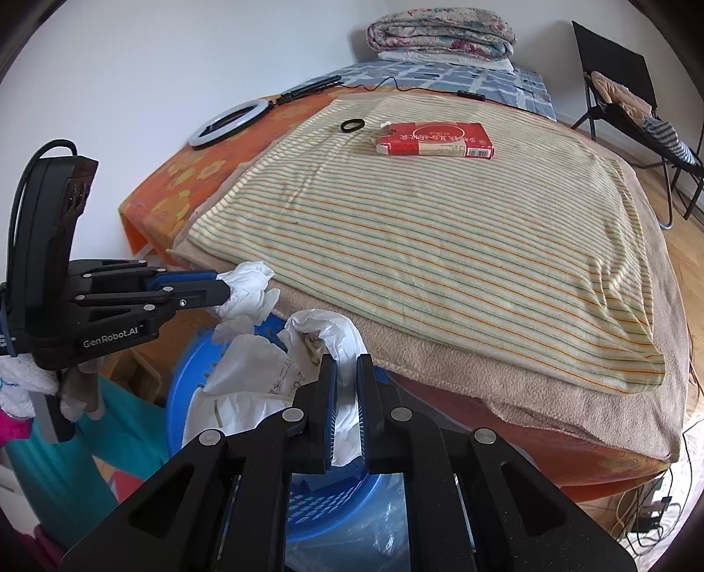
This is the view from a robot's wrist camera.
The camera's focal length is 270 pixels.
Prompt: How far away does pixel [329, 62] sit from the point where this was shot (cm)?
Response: 96

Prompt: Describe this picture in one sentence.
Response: Two gripper devices are near a blue basket holding crumpled white material, next to a surface covered with a striped cloth, with folded bedding and a black chair in the background.

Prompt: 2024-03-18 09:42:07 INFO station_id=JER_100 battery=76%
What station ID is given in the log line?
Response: The station ID is JER_100.

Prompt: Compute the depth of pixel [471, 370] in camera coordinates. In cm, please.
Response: 16

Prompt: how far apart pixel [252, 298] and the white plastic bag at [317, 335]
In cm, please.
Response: 10

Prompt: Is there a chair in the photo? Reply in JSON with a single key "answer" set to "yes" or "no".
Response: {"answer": "yes"}

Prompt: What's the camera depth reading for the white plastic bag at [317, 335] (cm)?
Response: 12

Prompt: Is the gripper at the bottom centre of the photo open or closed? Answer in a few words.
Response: Nearly closed, slightly open.

